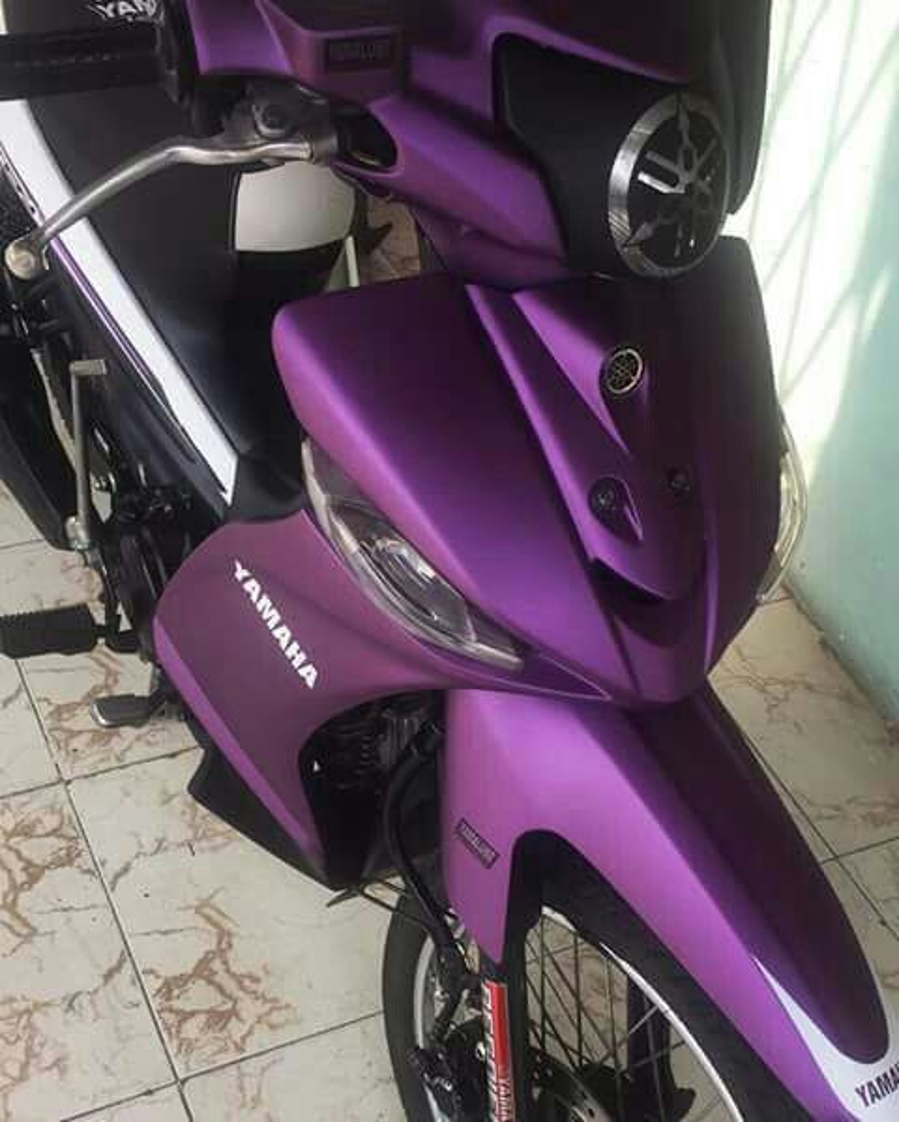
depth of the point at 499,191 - 1.40 m
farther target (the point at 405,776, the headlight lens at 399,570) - the point at 405,776
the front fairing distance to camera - 1.44 m
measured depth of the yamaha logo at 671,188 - 1.38 m
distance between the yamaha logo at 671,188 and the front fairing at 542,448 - 0.19 m
